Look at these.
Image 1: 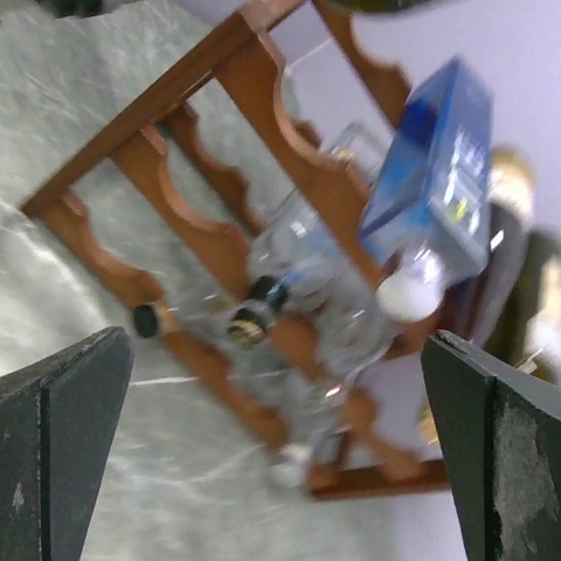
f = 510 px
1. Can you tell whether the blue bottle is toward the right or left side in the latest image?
right
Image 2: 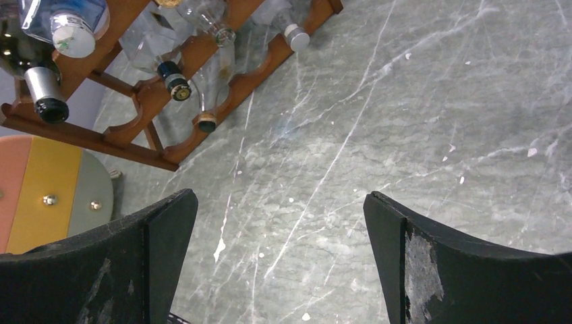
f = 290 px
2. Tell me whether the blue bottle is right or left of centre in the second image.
left
